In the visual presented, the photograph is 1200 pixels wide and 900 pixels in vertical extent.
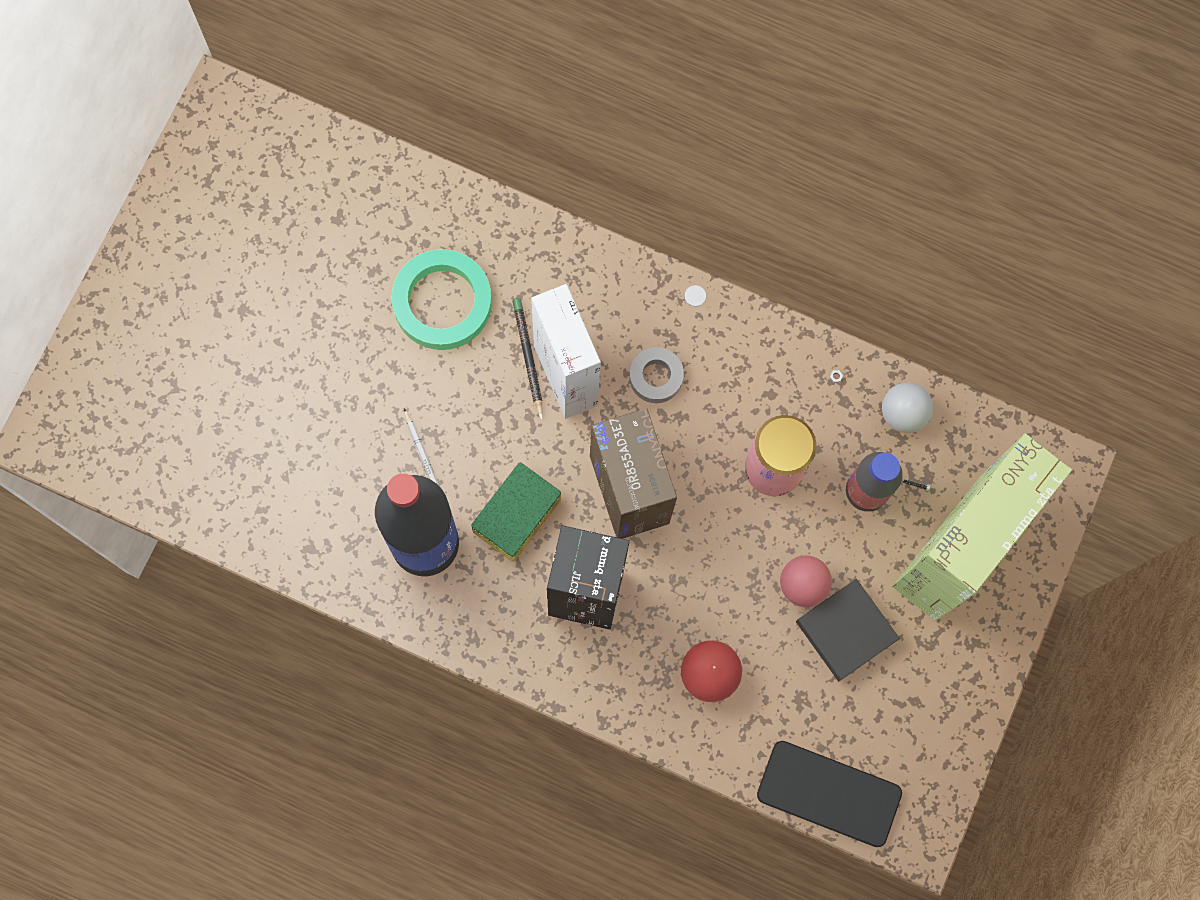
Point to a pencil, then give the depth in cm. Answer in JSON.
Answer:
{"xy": [420, 448], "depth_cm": 213.0}

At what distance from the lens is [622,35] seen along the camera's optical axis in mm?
3123

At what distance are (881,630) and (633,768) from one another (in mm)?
870

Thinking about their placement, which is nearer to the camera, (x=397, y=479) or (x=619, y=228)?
(x=397, y=479)

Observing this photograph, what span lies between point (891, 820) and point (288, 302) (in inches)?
34.94

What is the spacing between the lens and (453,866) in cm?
282.6

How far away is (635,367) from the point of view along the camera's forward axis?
84.42 inches

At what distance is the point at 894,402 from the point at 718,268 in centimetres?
96.9

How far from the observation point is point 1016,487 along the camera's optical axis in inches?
75.67

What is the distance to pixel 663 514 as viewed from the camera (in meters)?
2.050

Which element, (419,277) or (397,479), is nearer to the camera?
(397,479)

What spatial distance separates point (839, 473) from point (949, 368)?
926 mm

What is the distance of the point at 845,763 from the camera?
2070mm

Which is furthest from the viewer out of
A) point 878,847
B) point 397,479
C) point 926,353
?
point 926,353

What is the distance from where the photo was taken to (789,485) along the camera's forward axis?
2.079 meters

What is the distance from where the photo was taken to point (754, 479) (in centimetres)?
210.0

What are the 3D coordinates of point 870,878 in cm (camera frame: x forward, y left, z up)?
(283.3, -40.3, -63.9)

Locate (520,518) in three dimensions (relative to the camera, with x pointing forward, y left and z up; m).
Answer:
(2.082, 0.087, -0.075)

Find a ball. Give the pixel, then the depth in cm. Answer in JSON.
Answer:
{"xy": [806, 581], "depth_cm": 205.7}
